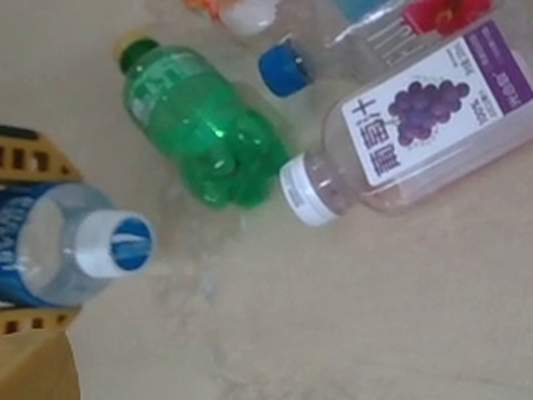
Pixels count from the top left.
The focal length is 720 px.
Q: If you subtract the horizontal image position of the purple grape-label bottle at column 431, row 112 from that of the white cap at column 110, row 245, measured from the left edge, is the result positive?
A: no
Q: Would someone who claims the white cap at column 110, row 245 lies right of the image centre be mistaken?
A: yes
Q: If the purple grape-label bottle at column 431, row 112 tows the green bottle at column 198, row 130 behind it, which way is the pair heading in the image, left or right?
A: right
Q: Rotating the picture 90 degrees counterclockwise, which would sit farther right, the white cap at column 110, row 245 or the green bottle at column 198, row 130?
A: the white cap
